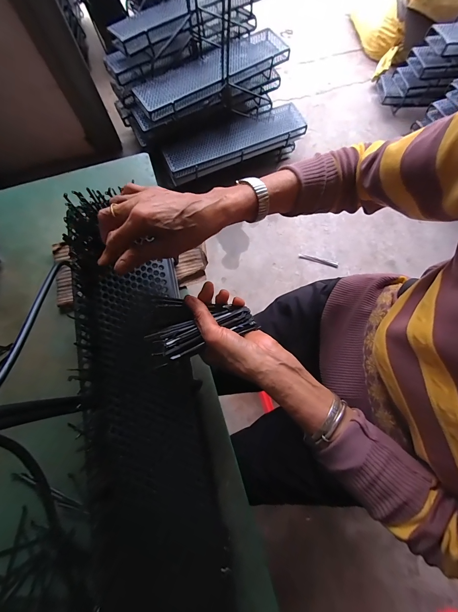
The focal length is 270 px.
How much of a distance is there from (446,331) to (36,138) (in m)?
1.488

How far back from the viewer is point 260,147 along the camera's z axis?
1.141m

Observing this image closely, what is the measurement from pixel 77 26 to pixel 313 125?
1.414m

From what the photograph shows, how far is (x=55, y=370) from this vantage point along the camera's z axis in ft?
1.420

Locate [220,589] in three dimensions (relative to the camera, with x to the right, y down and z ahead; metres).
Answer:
(-0.011, 0.362, 0.339)

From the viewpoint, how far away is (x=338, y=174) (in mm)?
332

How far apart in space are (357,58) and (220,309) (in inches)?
74.50

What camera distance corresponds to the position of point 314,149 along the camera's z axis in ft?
4.382

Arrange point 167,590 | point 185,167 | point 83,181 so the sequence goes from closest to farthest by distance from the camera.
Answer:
1. point 167,590
2. point 83,181
3. point 185,167

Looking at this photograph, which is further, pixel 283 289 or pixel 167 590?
pixel 283 289

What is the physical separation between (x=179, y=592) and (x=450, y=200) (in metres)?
0.505

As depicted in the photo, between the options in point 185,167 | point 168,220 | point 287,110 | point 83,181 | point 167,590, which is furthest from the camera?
point 287,110

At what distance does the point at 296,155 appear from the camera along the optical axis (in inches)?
52.23

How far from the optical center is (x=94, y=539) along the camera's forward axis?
0.336 m

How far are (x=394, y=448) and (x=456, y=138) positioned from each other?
11.18 inches

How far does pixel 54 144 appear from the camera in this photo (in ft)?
3.715

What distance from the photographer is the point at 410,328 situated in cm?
26.1

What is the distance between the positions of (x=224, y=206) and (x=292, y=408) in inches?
8.77

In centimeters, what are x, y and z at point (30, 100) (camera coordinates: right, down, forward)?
(-74.0, -76.3, 98.8)

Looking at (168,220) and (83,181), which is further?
(83,181)

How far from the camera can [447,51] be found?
3.452ft

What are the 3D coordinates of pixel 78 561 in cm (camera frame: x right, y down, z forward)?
(-19.0, 32.3, 33.6)

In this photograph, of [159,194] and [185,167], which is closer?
[159,194]
